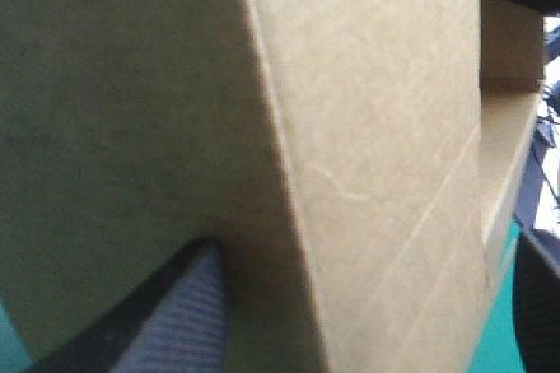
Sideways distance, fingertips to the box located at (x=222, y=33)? 2.3 cm to the left, approximately.
